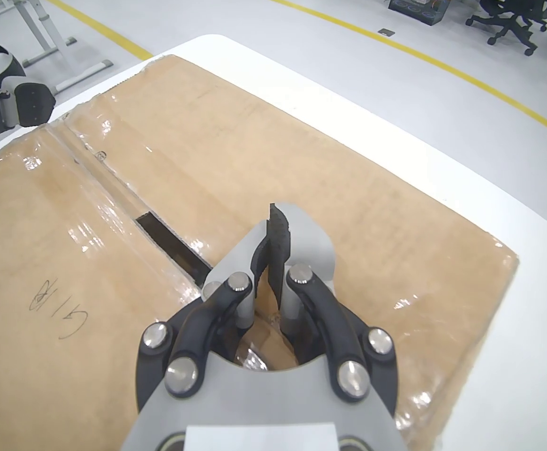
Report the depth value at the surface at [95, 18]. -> 1.960 metres.
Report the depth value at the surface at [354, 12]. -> 1.887 metres.
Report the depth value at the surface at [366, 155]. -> 0.359 metres.
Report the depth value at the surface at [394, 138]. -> 0.375 metres.
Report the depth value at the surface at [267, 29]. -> 1.748 metres.
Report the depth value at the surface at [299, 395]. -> 0.057 metres.
